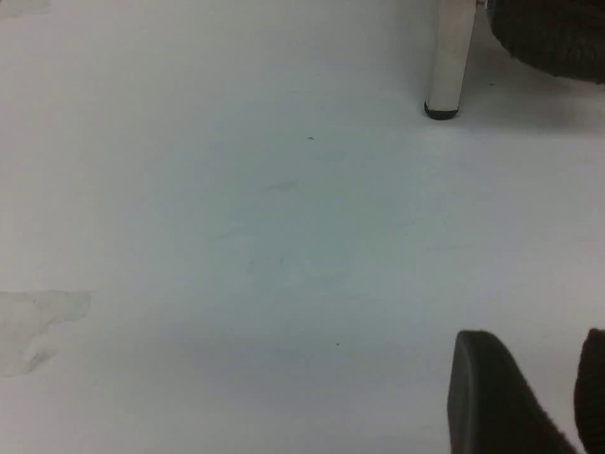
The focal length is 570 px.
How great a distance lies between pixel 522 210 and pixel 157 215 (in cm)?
21.0

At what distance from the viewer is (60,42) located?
0.485 metres

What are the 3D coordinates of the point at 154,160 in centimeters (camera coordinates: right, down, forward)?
(-9.5, -4.2, 36.8)

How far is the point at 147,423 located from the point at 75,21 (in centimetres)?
40.4

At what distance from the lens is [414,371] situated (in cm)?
25.3

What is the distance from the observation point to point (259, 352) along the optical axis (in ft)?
0.863

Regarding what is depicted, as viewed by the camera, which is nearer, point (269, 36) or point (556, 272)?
point (556, 272)

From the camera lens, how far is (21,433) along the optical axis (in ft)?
0.783

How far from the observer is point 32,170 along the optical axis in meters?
0.363

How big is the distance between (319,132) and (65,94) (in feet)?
0.633

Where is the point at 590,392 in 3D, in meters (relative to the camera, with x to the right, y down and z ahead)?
(0.057, 0.033, 0.111)

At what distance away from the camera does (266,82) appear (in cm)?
43.3

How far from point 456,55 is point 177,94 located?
201 millimetres

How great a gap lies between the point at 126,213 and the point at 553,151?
0.879 ft

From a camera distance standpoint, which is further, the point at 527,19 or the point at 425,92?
the point at 425,92

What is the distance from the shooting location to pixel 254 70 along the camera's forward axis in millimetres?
446

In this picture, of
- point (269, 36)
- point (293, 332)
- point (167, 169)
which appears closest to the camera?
point (293, 332)

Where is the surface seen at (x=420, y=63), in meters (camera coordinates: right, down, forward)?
(0.093, -0.129, 0.448)

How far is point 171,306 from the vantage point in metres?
0.283

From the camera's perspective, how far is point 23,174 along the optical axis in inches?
14.18

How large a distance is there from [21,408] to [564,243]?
0.911 feet

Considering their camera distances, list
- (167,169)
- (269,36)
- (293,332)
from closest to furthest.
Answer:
(293,332)
(167,169)
(269,36)

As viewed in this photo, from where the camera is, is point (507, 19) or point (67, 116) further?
point (67, 116)
